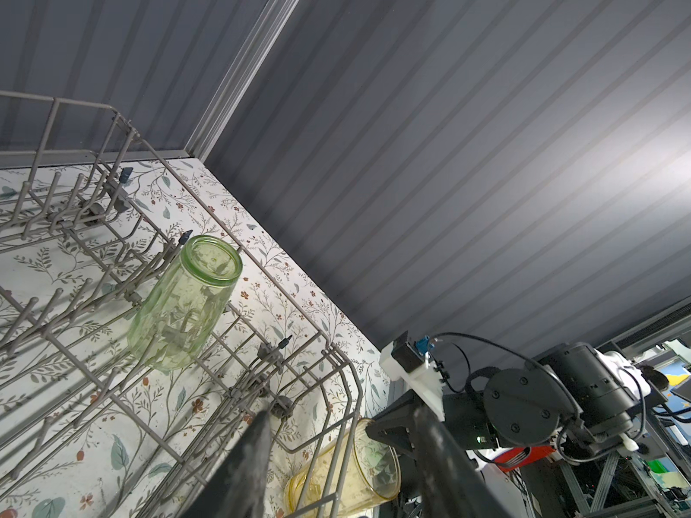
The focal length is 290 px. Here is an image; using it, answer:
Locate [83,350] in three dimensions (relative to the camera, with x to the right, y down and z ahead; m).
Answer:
(-0.295, 0.096, 0.324)

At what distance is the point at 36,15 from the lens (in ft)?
1.070

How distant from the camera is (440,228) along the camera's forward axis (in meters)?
0.679

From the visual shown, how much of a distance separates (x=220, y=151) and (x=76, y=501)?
2.206 ft

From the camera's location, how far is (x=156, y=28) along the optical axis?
0.444 metres

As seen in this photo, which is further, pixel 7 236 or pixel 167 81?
pixel 167 81

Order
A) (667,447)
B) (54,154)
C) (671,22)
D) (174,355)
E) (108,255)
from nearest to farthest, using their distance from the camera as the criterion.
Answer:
(174,355) → (108,255) → (54,154) → (671,22) → (667,447)

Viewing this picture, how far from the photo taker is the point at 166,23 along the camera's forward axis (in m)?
0.452

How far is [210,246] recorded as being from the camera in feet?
0.998

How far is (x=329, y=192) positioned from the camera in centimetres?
70.9

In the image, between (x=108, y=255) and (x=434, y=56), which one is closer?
(x=108, y=255)

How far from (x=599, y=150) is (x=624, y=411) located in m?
0.496

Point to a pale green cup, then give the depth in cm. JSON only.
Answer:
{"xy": [184, 309], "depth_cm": 28.8}

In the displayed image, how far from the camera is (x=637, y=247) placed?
0.604 meters

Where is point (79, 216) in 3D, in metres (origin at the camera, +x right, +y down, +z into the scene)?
(-0.333, -0.049, 0.359)

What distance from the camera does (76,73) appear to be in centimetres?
40.3

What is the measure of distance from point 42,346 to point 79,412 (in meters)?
0.078

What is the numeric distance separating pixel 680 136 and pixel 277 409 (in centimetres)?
83.1
